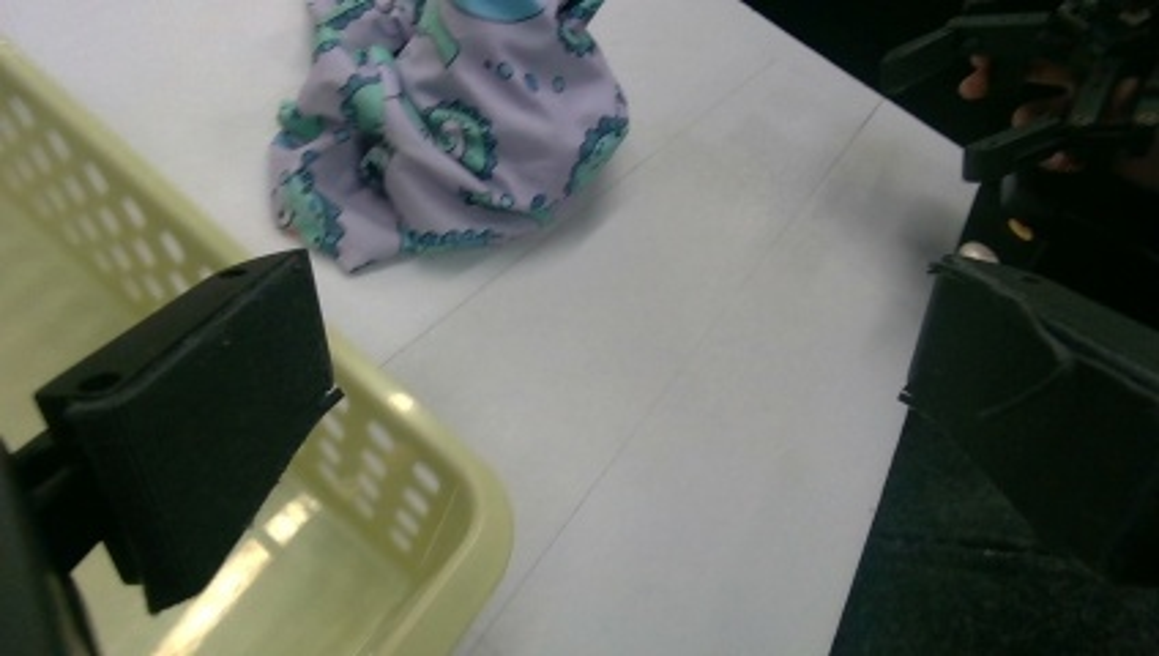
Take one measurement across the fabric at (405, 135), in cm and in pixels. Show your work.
Real size ≈ 15.4 cm
Edge pixels: (277, 135), (624, 135)
Size in the image = 624 - 277 = 347 px
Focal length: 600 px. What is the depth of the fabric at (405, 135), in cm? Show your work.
Distance from the camera = focal length * real size / size in the image = 600 * 15.4 / 347 = 26.6 cm
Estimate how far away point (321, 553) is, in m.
0.187
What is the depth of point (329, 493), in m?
0.188
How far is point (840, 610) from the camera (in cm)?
23.7
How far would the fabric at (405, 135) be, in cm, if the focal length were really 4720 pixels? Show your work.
Distance from the camera = focal length * real size / size in the image = 4720 * 15.4 / 347 = 209.5 cm
